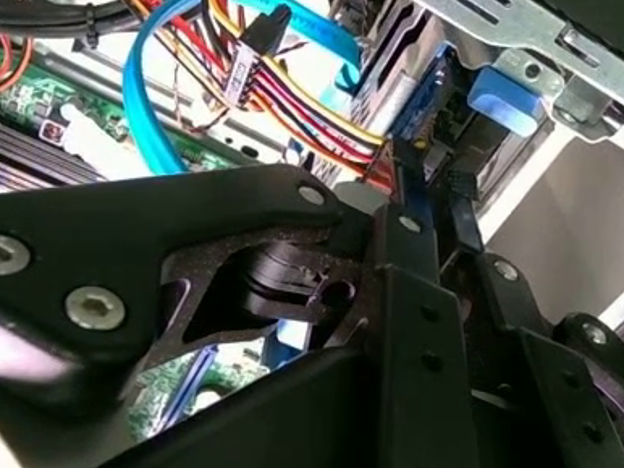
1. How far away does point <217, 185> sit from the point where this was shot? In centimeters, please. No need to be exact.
10 centimeters.
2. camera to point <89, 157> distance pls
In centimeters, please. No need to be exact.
32 centimeters.
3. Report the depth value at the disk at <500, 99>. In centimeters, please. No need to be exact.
14 centimeters.
